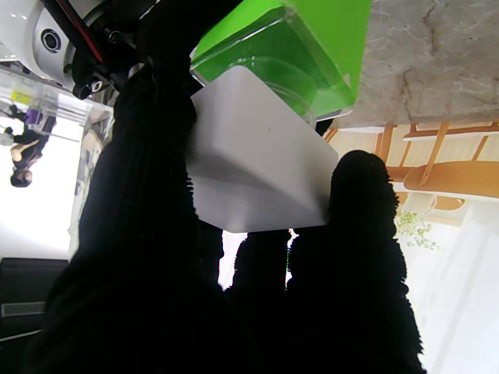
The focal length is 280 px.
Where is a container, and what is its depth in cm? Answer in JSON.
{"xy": [285, 52], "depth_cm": 12.1}
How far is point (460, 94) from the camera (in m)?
0.357
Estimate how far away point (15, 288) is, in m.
3.156
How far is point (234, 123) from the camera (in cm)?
8.0
